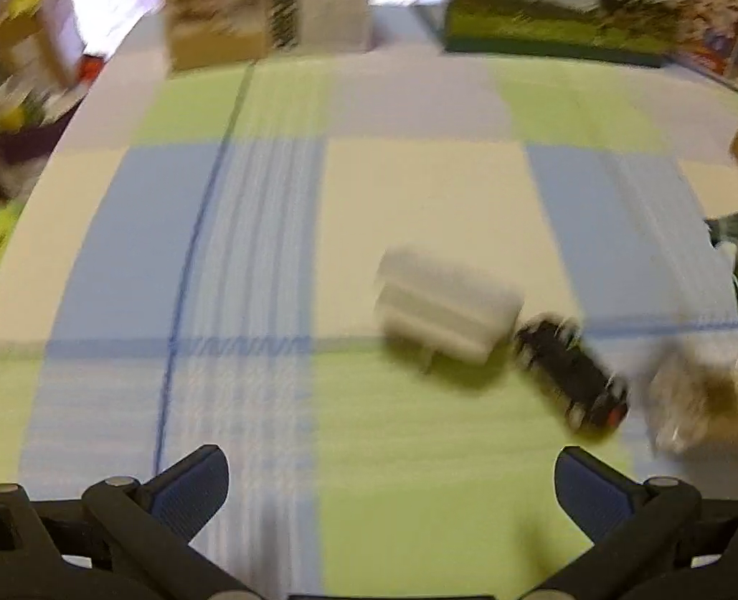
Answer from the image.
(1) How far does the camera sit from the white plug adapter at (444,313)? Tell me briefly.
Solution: The white plug adapter at (444,313) sits about 0.221 metres away.
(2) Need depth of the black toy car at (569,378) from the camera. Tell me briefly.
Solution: Its depth is about 0.237 metres.
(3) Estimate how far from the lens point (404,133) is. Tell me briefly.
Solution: Around 0.380 metres.
